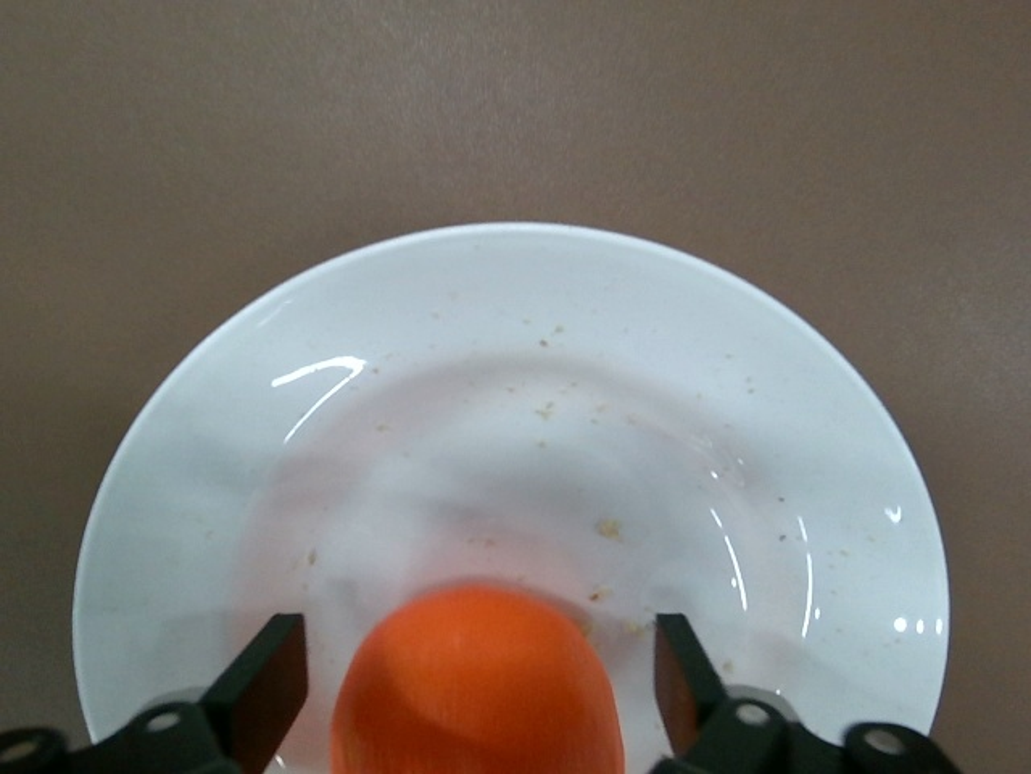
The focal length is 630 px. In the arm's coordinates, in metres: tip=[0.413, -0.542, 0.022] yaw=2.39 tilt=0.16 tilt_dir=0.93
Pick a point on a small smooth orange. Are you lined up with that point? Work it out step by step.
Small smooth orange: at (477, 678)
Spot straight below the gripper: (481, 630)
Offset right in the image ≈ 0.001 m
Offset up in the image ≈ 0.004 m
Image right, in the arm's axes = (cos(yaw), sin(yaw)) = (cos(2.39), sin(2.39)) = (-0.731, 0.683)
Image up, in the arm's axes = (-sin(yaw), cos(yaw)) = (-0.683, -0.731)
Move = offset right * image right + offset up * image up = 0.001 * (-0.731, 0.683) + 0.004 * (-0.683, -0.731) = (-0.003, -0.002) m
Target = tip + move = (0.413, -0.542) + (-0.003, -0.002) = (0.410, -0.544) m
Distance to move = sqrt((-0.003)^2 + (-0.002)^2) = 0.004 m
Lined up (within 0.02 m)? 0.004 < 0.02, so yes
